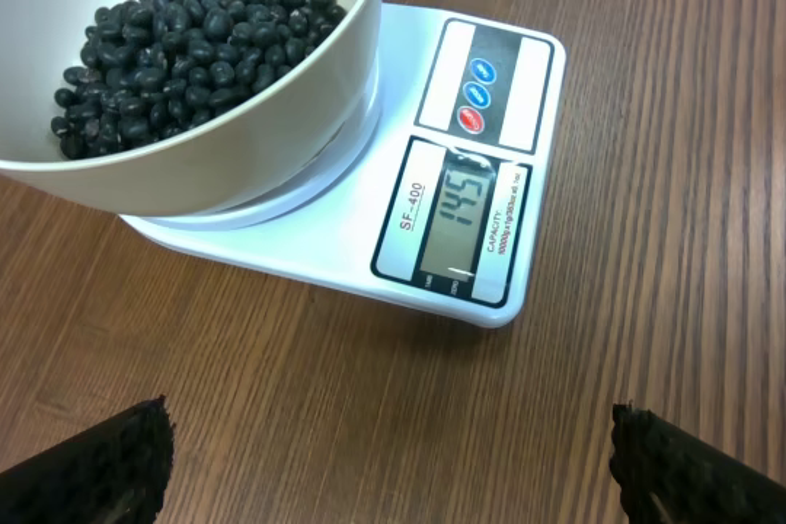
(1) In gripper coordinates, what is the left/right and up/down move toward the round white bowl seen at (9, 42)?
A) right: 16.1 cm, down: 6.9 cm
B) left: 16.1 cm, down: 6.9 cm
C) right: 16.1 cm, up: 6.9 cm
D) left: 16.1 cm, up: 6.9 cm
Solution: D
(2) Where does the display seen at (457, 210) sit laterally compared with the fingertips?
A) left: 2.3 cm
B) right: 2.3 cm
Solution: B
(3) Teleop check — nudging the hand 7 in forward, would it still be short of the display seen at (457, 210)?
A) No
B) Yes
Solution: A
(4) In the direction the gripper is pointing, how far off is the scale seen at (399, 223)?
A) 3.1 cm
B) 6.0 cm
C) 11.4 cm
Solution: C
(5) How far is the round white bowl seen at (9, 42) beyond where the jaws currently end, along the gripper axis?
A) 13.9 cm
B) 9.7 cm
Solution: A
